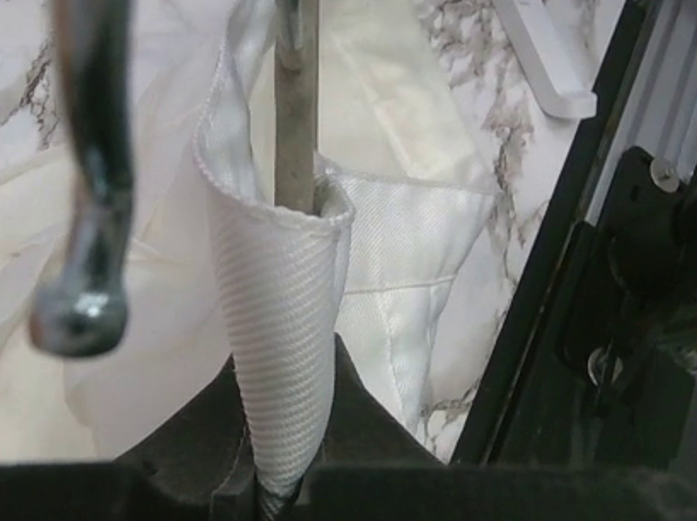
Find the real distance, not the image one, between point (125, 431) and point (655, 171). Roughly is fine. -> ~18 in
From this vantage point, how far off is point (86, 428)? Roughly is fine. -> 9 in from the camera.
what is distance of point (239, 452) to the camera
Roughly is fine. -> Close to 3 in.
